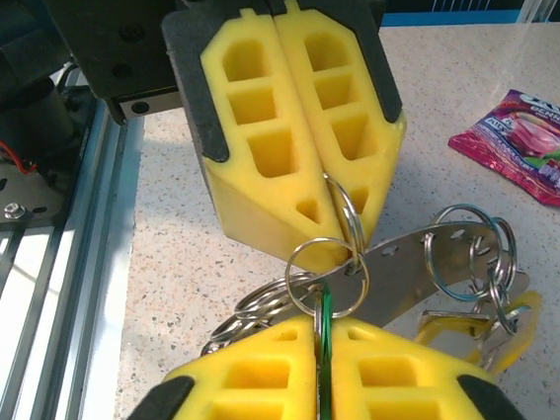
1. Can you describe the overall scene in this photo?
Two yellow and black robot grippers meet above a pale speckled tabletop, with metal rings and a curved metal strip between them. A shiny pink and purple packet lies to the right, and metal rails run along the left side.
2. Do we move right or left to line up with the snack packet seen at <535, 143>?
Right
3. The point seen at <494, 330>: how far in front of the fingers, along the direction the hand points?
0.9 cm
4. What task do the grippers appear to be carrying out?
They appear to be handling a metal ring together, perhaps to put something on a keyring or take it off.
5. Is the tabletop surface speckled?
Yes, it is speckled.
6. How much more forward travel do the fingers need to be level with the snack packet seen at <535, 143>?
31.2 cm
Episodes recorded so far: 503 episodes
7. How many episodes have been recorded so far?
503 episodes
